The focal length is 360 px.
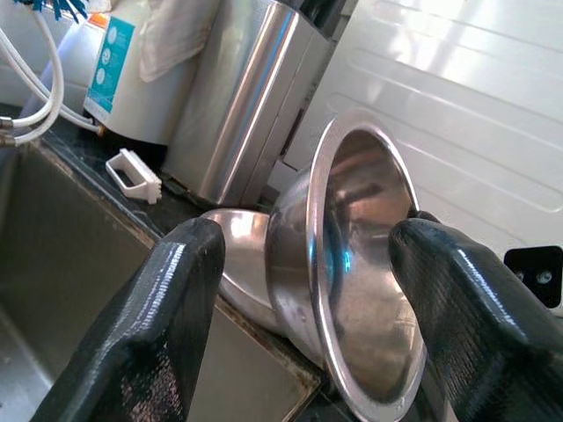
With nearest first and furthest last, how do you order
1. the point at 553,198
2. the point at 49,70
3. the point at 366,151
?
the point at 366,151, the point at 49,70, the point at 553,198

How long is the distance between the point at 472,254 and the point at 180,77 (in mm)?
409

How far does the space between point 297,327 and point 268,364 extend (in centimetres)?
13.5

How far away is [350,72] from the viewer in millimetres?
614

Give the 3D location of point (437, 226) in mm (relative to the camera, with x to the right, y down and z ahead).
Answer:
(39, 5, 87)

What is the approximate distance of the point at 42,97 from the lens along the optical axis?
1.160 ft

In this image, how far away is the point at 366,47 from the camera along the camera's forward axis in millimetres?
601

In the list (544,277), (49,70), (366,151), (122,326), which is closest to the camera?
(122,326)

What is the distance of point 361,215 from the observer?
19.5 cm

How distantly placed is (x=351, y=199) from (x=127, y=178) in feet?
0.851

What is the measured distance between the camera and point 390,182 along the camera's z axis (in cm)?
18.4

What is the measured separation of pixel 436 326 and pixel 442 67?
0.582m

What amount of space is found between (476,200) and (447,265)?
53.0cm

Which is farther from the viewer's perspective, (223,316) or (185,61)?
(185,61)

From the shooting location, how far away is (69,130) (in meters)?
0.418

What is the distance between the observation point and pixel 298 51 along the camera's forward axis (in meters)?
0.384

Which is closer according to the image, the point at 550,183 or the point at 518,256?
the point at 518,256

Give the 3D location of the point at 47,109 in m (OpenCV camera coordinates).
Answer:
(-0.215, -0.089, 0.318)

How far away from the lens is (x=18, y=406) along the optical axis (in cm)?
34.5

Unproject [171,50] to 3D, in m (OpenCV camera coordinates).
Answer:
(-0.122, -0.173, 0.384)

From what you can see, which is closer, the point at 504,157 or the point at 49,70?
the point at 49,70

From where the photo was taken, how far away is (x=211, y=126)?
38.8 centimetres

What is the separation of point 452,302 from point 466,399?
0.057 feet
